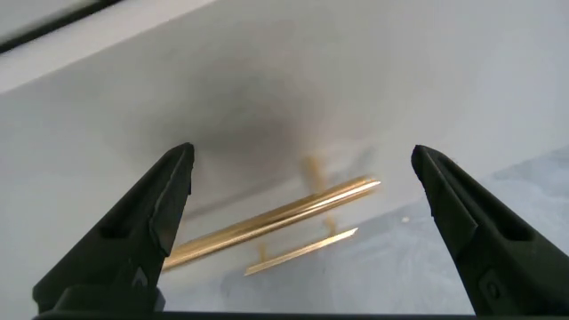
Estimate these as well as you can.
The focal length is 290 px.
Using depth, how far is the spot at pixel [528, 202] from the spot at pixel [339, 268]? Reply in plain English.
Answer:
They're about 0.340 m apart.
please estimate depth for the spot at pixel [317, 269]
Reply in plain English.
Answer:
That's 0.554 m.
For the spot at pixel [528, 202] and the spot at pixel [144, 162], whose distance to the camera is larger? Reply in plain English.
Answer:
The spot at pixel [528, 202], it's more distant.
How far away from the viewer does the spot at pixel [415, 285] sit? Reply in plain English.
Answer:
0.508 m.
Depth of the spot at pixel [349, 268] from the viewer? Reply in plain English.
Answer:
Approximately 0.543 m.
